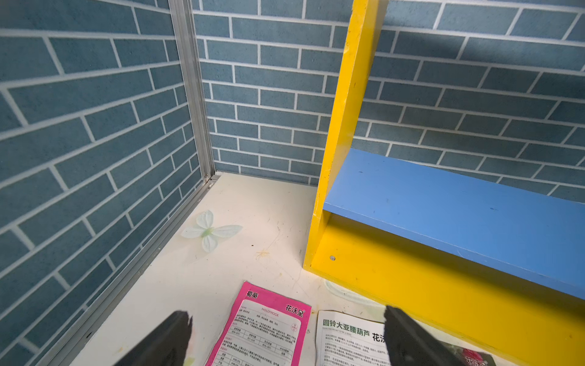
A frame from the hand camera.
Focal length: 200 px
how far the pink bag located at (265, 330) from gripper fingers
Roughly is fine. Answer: 224 mm
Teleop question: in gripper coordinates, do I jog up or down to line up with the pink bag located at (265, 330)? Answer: down
